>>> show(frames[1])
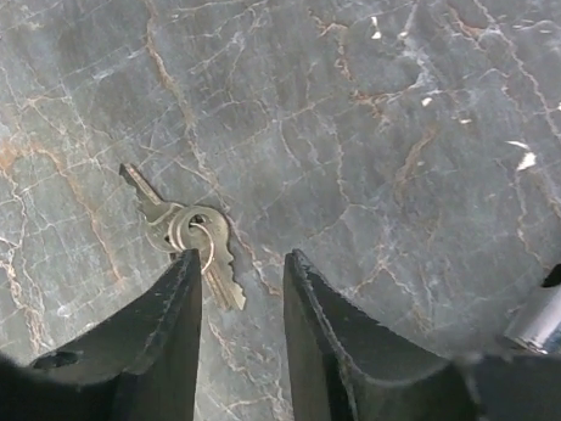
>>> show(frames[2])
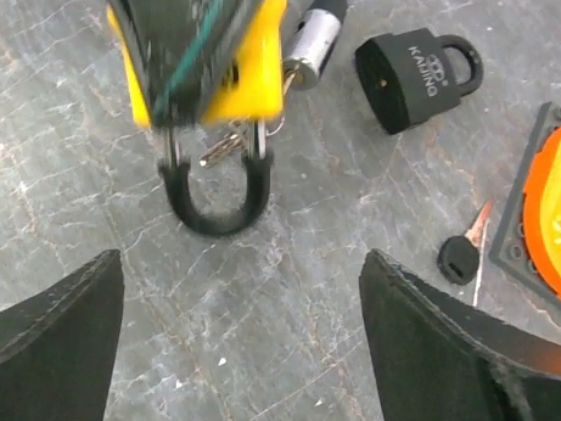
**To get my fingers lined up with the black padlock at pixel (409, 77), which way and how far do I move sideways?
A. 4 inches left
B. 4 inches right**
B. 4 inches right

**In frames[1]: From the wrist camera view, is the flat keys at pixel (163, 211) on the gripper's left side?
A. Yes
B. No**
A. Yes

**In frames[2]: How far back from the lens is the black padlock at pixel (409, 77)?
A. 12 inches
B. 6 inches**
A. 12 inches

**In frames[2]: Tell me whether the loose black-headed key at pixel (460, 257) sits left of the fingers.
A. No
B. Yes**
A. No

